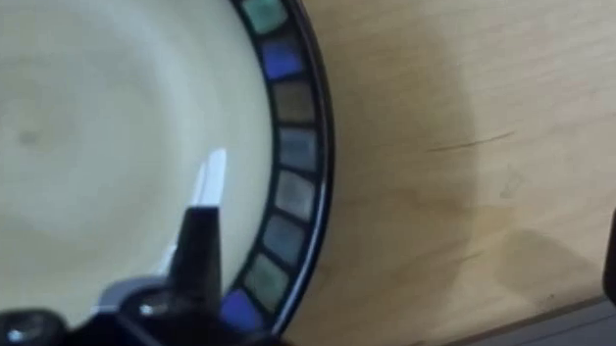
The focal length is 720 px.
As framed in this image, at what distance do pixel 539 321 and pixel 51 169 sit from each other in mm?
187

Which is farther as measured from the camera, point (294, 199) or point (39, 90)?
point (39, 90)

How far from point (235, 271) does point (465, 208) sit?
9.4cm

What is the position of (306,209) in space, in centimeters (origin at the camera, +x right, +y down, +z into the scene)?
(-0.1, 1.1, 21.0)

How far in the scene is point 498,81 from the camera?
0.877 feet

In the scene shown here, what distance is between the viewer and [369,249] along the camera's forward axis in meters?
0.272

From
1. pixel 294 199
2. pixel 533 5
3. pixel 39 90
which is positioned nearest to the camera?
pixel 294 199

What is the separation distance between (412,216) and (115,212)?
0.356ft

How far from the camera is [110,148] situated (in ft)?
0.809

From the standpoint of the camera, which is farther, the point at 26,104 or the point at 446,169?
the point at 446,169

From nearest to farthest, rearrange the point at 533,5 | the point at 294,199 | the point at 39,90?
the point at 294,199 < the point at 39,90 < the point at 533,5

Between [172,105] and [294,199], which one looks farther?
[172,105]

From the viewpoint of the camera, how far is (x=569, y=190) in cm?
27.5

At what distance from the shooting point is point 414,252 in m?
0.273

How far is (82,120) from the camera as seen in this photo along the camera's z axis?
0.245 meters

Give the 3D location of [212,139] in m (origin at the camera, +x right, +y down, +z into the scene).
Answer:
(-0.033, -0.011, 0.243)

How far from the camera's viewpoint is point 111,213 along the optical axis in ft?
0.816

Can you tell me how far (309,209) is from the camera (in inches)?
8.25

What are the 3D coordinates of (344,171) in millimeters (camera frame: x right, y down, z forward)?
(13, -1, 267)

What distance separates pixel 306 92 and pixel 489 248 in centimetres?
11.1

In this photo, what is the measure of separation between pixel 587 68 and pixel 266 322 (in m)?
0.153

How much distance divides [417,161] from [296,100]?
0.075 meters

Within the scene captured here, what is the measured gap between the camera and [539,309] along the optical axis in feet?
0.919
